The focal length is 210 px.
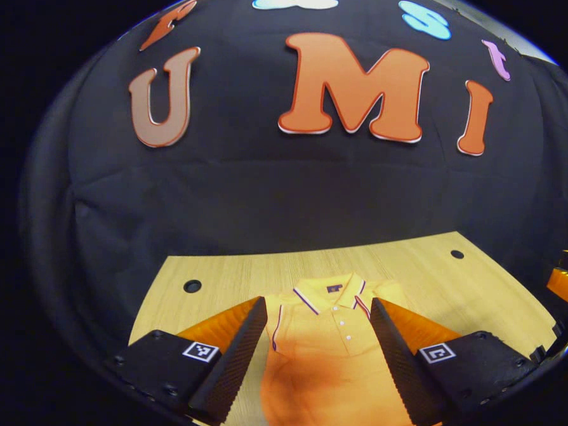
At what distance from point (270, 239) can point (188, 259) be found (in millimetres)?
297

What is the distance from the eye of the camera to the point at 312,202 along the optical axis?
1.716 ft

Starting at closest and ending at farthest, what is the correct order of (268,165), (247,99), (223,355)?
(223,355), (247,99), (268,165)

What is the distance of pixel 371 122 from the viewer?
38.8cm

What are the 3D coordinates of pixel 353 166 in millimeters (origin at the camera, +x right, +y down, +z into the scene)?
(167, -132, 462)

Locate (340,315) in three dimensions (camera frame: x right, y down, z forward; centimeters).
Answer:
(11.7, 26.0, 38.7)

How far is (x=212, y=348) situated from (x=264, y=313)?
0.078 meters

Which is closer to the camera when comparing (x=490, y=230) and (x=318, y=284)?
(x=318, y=284)

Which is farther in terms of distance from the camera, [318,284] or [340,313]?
[318,284]

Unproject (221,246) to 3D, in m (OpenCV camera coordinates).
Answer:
(-0.196, 0.114, 0.596)

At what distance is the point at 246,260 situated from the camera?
60.6 cm

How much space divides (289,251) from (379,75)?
60.1 centimetres

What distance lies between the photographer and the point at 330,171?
0.472m

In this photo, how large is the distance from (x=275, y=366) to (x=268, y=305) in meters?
0.176

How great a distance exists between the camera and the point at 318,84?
1.123ft

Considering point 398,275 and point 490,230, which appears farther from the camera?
point 490,230

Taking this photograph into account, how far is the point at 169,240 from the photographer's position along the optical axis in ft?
1.871

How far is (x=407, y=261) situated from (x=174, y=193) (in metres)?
0.712

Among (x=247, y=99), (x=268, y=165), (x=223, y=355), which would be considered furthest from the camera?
(x=268, y=165)

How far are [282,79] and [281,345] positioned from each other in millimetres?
621

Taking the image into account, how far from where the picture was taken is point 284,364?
0.933ft

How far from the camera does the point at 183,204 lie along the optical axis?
509 millimetres

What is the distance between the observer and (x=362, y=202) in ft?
1.706
